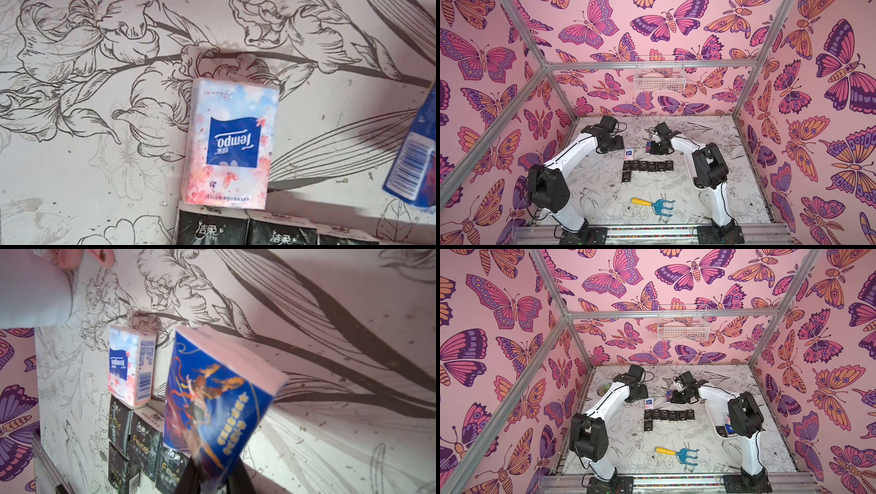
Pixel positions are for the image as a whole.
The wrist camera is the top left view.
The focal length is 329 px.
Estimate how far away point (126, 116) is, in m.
0.222
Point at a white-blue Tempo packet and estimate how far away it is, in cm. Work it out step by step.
Location: (229, 147)
Edges: (223, 206), (236, 82)
Span in the image = √((236 - 223)² + (206 - 82)²) = 125 px
True span ≈ 7.3 cm
Distance from the camera = focal length × true span / span in the image = 329 × 7.3 / 125 = 19.2 cm
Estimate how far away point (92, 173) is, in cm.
22.1
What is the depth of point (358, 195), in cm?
24.6
